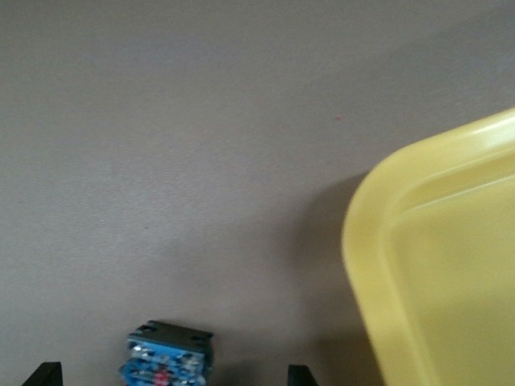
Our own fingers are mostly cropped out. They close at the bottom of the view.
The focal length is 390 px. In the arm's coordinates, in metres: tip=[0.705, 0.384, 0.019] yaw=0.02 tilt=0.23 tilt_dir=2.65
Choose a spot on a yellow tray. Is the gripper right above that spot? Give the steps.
Yellow tray: pixel (432, 227)
Going straight down, the gripper lands at: (179, 373)
Error right in the image ≈ 0.107 m
Error up in the image ≈ 0.061 m
Image right, in the arm's axes = (cos(yaw), sin(yaw)) = (cos(0.02), sin(0.02)) = (1.000, 0.020)
Image up, in the arm's axes = (-sin(yaw), cos(yaw)) = (-0.020, 1.000)
Move = error right * image right + error up * image up = 0.107 * (1.000, 0.020) + 0.061 * (-0.020, 1.000) = (0.106, 0.063) m
Target = tip + move = (0.705, 0.384) + (0.106, 0.063) = (0.811, 0.447) m
Length of the move = sqrt(0.106^2 + 0.063^2) = 0.123 m
Lined up (within 0.02 m)? 0.123 >= 0.02, so no
